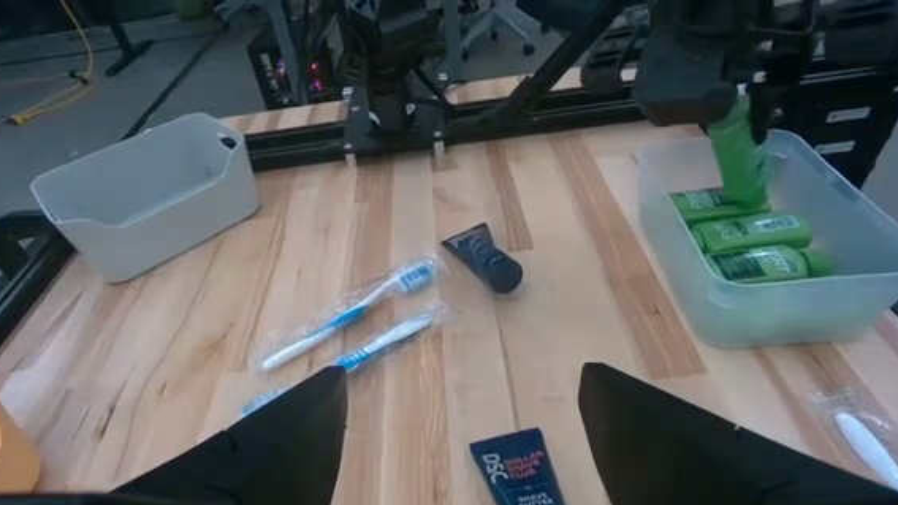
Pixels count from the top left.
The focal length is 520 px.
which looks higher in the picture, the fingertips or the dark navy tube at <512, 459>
the fingertips
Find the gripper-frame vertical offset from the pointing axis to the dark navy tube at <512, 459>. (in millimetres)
down: 145 millimetres
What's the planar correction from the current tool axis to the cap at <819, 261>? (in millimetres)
right: 281 millimetres / down: 53 millimetres
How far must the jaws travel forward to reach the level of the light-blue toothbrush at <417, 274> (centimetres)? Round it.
33 centimetres
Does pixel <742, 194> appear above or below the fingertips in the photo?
above
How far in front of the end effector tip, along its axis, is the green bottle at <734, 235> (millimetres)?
294 millimetres
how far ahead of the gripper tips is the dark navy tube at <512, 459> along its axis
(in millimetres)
157 millimetres
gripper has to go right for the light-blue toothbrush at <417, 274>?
no
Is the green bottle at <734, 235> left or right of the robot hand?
right
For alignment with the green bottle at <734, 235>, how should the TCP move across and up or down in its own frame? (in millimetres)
right: 232 millimetres / down: 40 millimetres
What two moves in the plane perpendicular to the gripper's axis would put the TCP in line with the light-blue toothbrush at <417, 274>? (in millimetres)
left: 16 millimetres / down: 83 millimetres
